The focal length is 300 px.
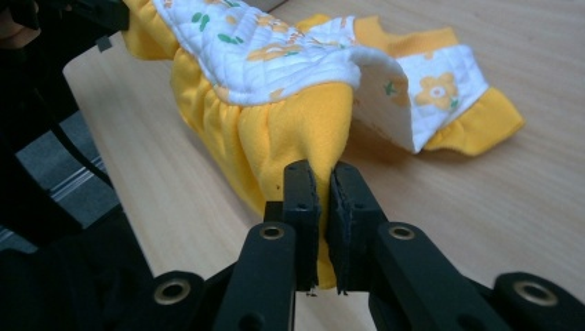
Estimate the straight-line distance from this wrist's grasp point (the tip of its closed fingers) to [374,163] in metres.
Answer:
0.118

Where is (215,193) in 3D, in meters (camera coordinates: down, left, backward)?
(0.023, 0.060, -0.239)

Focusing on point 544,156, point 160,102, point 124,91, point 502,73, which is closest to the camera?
point 544,156

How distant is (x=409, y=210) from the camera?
191 mm

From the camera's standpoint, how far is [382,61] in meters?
0.137

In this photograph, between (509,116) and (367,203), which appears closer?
(367,203)

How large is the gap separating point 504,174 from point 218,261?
0.195 m

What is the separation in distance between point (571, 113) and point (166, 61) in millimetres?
410

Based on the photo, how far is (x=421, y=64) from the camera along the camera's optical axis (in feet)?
0.720

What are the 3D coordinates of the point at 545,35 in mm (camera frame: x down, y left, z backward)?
(-108, -210, -247)

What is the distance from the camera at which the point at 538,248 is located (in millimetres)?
161

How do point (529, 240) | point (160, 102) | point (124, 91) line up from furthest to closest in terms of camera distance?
point (124, 91)
point (160, 102)
point (529, 240)

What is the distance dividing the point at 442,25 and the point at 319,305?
27.7cm

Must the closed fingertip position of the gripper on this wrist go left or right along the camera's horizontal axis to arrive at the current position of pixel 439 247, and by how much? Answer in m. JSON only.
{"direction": "right", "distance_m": 0.077}

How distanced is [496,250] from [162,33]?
244 millimetres

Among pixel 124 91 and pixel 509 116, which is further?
pixel 124 91

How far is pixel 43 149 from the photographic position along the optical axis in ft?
4.837

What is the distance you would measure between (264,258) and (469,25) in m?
0.315

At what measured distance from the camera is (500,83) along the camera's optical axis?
0.231 meters

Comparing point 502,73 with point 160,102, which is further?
point 160,102

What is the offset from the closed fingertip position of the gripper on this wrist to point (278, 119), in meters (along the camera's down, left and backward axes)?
(-0.025, 0.014, -0.008)

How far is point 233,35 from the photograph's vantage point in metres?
0.182

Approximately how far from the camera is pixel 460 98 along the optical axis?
201mm

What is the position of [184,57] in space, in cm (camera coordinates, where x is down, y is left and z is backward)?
(-6.9, 6.9, -19.1)

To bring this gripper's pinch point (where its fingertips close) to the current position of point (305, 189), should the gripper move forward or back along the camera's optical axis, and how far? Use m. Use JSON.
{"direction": "back", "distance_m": 0.028}

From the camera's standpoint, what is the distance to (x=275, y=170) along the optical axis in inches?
4.32

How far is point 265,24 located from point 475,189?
0.551ft
